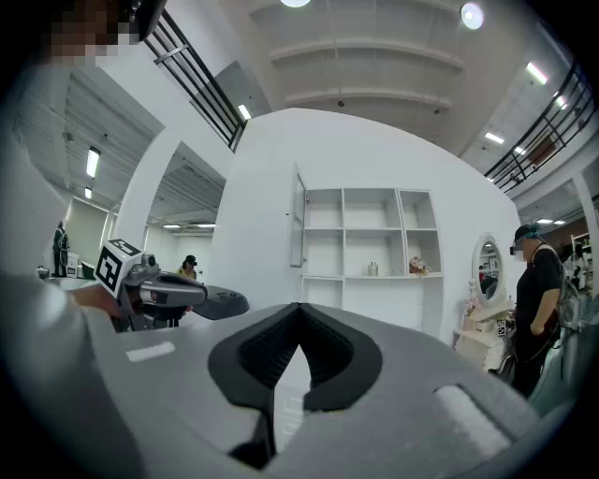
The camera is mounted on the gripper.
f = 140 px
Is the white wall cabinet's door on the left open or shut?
It's open.
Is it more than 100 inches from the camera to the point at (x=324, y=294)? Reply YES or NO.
NO
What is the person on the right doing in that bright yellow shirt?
The shirt is black, not yellow.
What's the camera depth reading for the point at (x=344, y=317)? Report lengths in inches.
3.2 inches
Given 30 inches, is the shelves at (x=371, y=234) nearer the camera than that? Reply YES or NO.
NO
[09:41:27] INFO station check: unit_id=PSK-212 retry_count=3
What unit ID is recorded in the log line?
The unit ID recorded is PSK-212.
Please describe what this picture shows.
A fisheye view past a grey and black gripper shows a bright, high-ceilinged room with white wall shelving, an oval mirror and a couple of people in the background.
